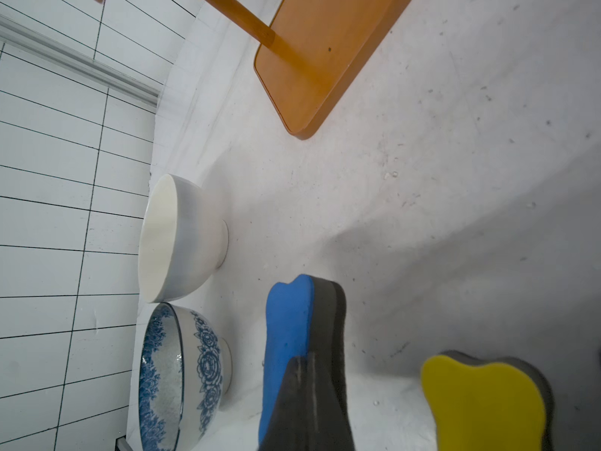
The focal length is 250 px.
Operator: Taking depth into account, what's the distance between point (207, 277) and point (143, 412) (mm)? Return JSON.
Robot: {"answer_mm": 131}
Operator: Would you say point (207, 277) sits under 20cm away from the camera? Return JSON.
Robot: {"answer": false}
